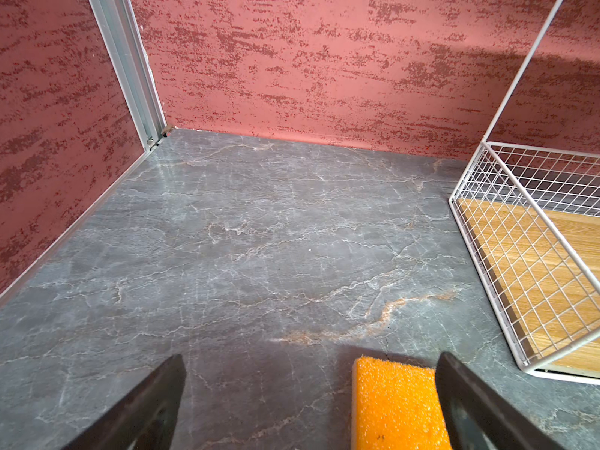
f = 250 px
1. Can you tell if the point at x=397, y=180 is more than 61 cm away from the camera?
no
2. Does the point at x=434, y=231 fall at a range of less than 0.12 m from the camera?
no
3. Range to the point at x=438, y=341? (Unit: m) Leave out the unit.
0.20
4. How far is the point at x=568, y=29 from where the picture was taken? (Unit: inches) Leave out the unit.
12
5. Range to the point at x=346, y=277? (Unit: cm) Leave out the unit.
24
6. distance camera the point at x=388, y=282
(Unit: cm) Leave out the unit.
24
